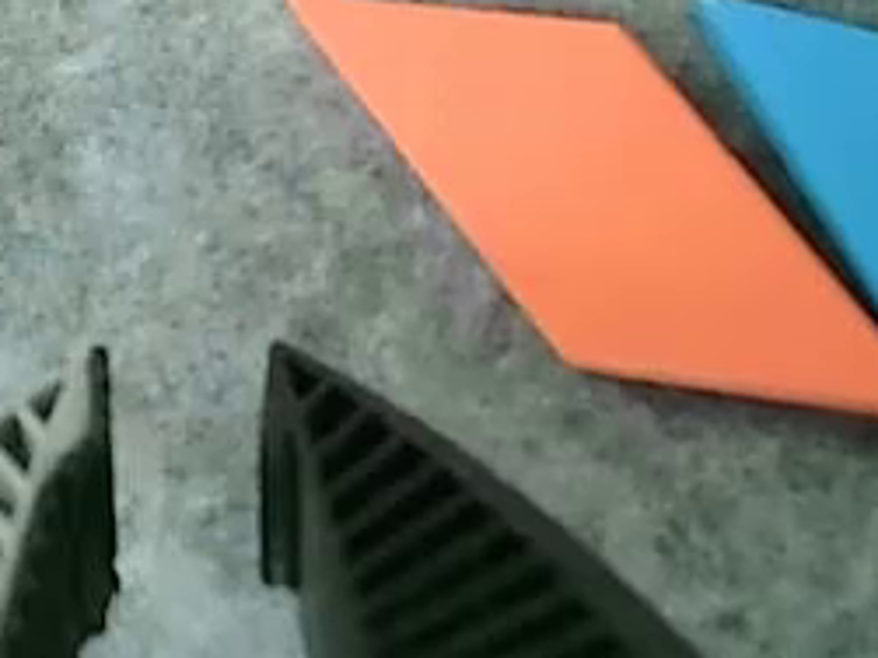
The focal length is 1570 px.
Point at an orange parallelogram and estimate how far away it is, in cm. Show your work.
Pixel: (606, 204)
Edge pixels: (510, 296), (708, 129)
Size in the image = √((708 − 510)² + (296 − 129)²) = 259 px
Actual size ≈ 2.5 cm
Depth = focal length × actual size / size in the image = 1570 × 2.5 / 259 = 15.2 cm
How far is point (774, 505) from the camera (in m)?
0.151
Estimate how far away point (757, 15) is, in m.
0.152
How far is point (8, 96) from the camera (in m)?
0.171
